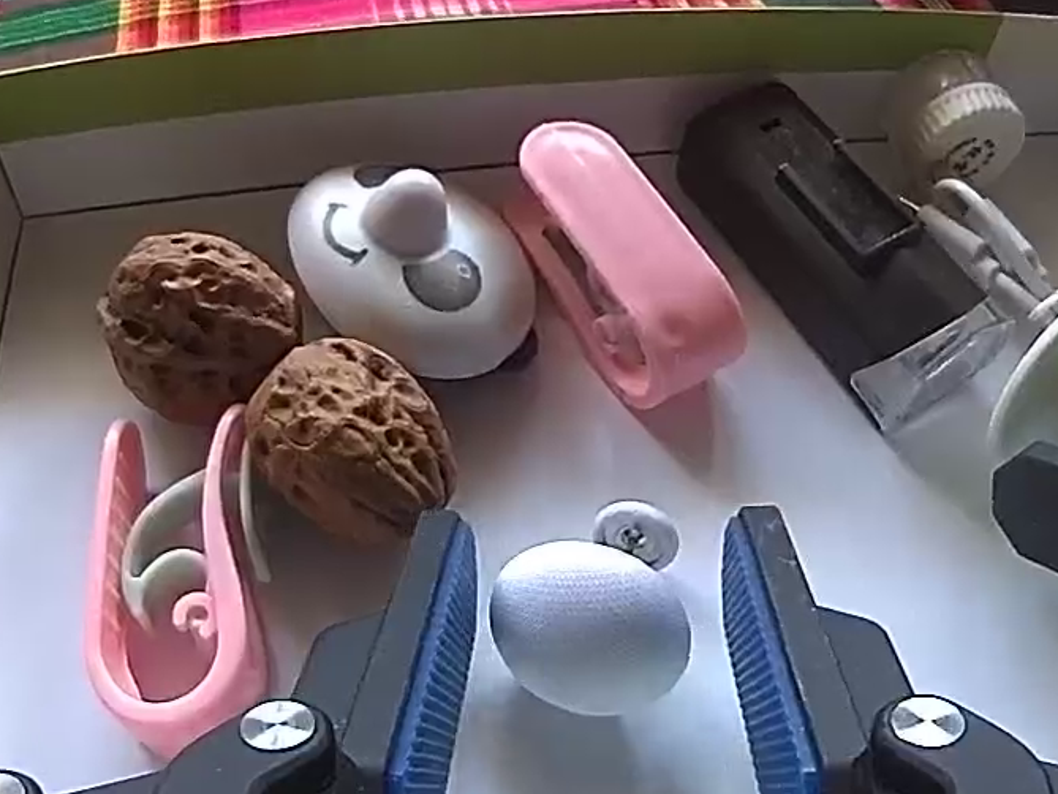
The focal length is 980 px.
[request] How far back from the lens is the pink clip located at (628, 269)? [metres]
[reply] ~0.145 metres
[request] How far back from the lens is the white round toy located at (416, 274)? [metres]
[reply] ~0.143 metres
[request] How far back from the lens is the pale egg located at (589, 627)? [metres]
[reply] ~0.108 metres
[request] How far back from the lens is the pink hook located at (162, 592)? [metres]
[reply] ~0.113 metres
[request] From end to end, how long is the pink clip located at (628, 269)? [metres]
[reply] ~0.048 metres
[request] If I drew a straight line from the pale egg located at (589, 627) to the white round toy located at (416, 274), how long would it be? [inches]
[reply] ~2.4 inches
